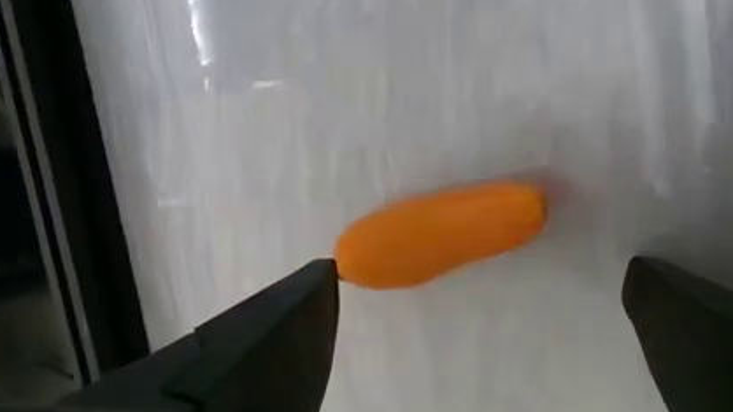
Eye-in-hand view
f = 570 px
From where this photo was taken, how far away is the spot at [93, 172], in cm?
20.3

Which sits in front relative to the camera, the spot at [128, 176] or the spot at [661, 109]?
spot at [661, 109]

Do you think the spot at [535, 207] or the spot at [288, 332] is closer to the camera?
spot at [288, 332]

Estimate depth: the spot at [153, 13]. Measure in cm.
16.8

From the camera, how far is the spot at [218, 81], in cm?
15.8

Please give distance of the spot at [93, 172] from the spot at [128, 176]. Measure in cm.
1.8

